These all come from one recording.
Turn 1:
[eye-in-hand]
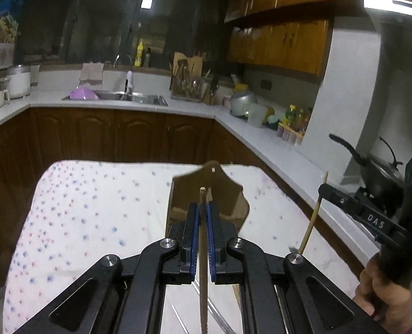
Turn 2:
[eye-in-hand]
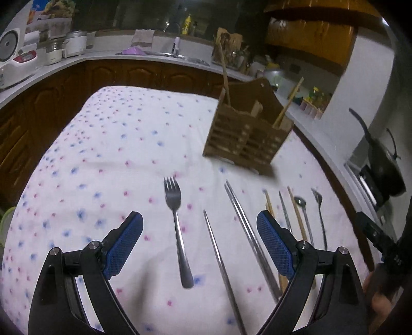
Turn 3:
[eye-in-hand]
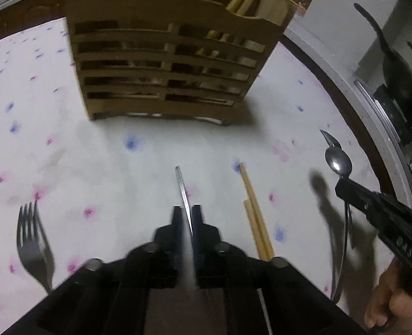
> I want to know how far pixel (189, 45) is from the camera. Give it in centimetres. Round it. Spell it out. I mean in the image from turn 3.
Eleven centimetres
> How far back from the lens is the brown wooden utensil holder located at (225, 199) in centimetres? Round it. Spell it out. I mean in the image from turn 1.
Thirty-nine centimetres
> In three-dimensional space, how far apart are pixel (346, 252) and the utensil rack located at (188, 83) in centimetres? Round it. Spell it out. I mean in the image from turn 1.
One hundred fifty-nine centimetres
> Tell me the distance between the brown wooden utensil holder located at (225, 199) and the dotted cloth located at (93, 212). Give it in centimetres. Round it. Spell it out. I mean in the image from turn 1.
Thirty-one centimetres
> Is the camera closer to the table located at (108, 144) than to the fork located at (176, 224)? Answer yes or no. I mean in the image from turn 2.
No
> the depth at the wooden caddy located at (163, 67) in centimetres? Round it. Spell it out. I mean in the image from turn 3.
Twelve centimetres
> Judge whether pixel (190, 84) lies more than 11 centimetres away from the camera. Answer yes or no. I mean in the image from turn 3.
Yes
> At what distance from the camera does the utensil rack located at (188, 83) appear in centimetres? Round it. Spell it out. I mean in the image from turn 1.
One hundred fifty-two centimetres
